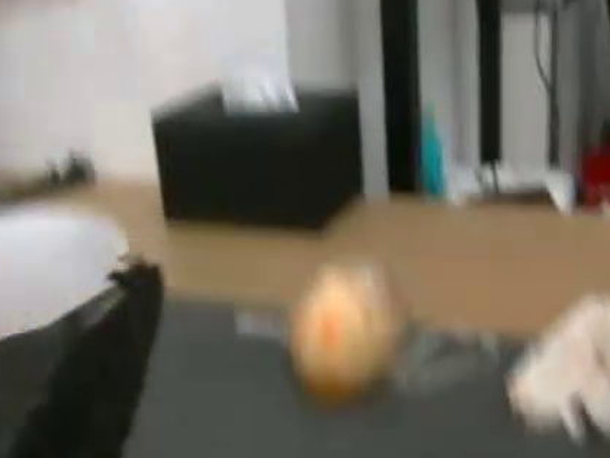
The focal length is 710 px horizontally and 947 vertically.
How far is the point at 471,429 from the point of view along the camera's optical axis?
0.440m

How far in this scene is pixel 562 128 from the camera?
202.8cm

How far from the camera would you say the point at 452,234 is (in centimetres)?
71.3

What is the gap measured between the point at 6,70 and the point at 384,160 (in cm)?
55.3

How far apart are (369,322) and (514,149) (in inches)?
57.79

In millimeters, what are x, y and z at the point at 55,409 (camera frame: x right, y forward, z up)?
(-32, 95, -18)

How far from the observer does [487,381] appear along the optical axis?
48.1cm

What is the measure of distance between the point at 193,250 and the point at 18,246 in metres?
0.232

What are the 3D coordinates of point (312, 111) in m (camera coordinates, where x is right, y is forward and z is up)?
(0.010, 0.764, 0.093)

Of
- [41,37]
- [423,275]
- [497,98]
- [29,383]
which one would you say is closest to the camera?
[29,383]

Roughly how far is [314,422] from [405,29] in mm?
548

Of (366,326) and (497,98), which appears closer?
(366,326)

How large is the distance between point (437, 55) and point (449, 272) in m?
0.832

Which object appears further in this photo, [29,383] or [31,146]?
[31,146]

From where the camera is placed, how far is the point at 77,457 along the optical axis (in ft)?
0.326

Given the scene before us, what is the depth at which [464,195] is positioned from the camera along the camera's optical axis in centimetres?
116.6

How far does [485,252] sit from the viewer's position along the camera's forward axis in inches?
26.24

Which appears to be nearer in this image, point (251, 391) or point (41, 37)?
point (251, 391)

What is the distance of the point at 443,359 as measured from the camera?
1.673ft

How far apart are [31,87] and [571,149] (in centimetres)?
174.6

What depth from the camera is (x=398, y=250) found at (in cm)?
70.0

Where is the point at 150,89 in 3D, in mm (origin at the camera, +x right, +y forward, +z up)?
(-199, 962, 135)

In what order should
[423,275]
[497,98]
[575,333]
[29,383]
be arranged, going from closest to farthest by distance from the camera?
[29,383]
[575,333]
[423,275]
[497,98]
